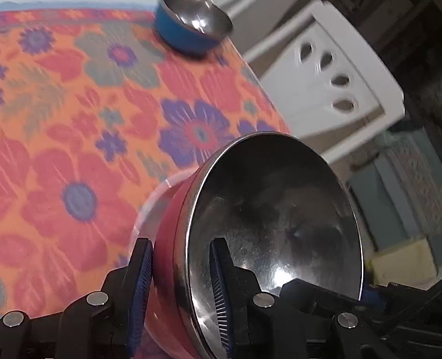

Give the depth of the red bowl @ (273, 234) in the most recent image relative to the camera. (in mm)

177 mm.

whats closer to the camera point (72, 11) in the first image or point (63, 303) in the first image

Point (63, 303) in the first image.

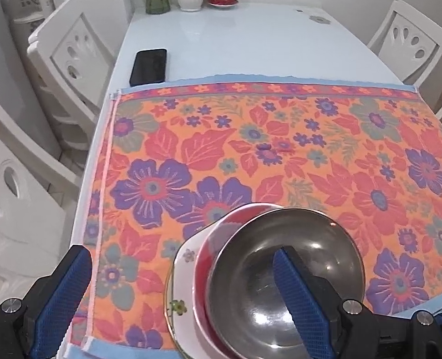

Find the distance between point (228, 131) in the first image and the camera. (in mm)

353 mm.

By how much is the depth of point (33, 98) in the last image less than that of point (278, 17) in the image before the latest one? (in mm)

447 mm.

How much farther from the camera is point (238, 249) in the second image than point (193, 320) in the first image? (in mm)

107 mm.

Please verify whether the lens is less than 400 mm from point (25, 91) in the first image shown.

Yes.

